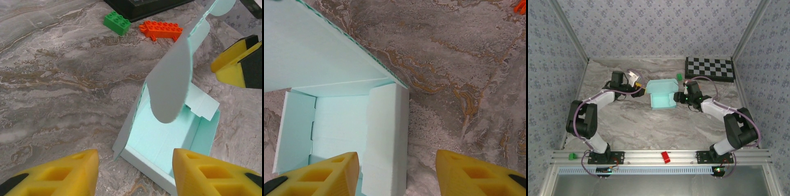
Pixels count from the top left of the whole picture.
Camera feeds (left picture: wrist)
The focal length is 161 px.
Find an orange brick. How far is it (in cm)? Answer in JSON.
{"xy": [161, 29], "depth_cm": 36.8}
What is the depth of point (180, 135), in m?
0.26
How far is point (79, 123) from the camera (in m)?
0.22
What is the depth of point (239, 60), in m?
0.20
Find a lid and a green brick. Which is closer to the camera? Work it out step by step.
Lid: pixel (171, 81), depth ≈ 7.6 cm
Green brick: pixel (117, 22), depth ≈ 32.5 cm
Compare the depths: 7.6 < 32.5
Answer: lid
